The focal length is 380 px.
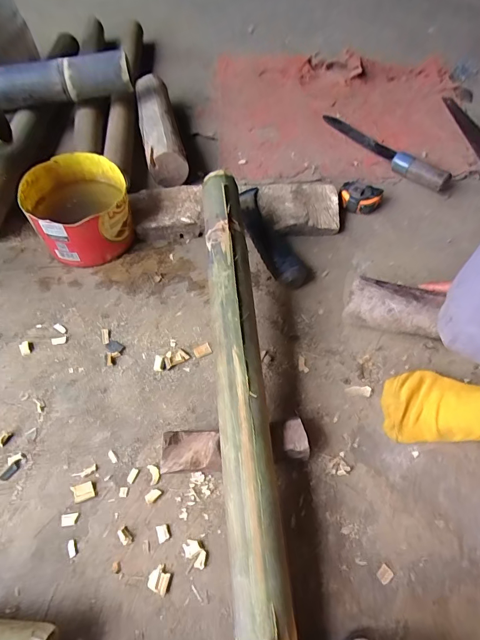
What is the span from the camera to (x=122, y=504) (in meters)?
0.422

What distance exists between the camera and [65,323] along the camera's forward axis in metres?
0.546

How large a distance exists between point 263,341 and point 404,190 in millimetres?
423

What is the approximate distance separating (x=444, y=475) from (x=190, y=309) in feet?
1.277

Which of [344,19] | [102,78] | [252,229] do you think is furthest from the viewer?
[344,19]

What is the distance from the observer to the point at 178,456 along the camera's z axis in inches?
16.57

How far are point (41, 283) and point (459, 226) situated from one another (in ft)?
2.276

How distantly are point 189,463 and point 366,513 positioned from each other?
206 millimetres

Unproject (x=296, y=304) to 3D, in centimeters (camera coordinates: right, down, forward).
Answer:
(8.6, -2.4, 57.4)

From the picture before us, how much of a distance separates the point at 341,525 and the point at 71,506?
0.299 meters

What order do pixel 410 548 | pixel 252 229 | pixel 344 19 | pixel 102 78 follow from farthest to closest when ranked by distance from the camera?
pixel 344 19 > pixel 102 78 > pixel 252 229 > pixel 410 548

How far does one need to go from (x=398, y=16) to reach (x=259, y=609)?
4.440 ft

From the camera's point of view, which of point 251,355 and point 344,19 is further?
point 344,19

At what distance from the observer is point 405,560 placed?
0.406 metres

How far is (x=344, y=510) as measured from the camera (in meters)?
0.430

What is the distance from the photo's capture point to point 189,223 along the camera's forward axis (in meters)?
0.609

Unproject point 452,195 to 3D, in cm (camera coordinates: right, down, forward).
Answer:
(38.9, -22.7, 69.8)

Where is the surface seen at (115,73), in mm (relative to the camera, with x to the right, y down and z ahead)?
(-229, -453, 699)

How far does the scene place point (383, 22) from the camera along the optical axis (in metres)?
1.021

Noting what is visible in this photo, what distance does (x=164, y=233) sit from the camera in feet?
2.042

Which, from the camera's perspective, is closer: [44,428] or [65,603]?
[65,603]

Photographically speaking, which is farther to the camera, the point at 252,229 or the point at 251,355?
the point at 252,229

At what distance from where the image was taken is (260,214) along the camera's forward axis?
633 mm
